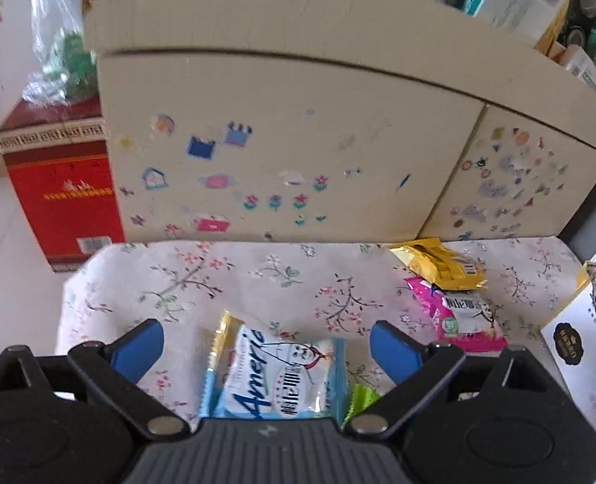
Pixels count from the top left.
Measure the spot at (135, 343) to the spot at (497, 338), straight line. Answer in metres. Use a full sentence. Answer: The direct distance between the spot at (135, 343) and the spot at (497, 338) works out to 0.240 m.
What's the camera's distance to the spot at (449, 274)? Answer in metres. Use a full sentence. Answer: The spot at (449, 274) has a depth from the camera of 0.251 m.
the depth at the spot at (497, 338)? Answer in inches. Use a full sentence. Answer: From the viewpoint of this photo, the spot at (497, 338) is 8.8 in away.
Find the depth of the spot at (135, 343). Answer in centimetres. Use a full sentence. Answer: In this image, the depth of the spot at (135, 343) is roughly 10.8 cm.
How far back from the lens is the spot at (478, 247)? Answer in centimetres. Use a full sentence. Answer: In this image, the depth of the spot at (478, 247) is roughly 33.2 cm.
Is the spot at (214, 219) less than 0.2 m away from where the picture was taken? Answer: no
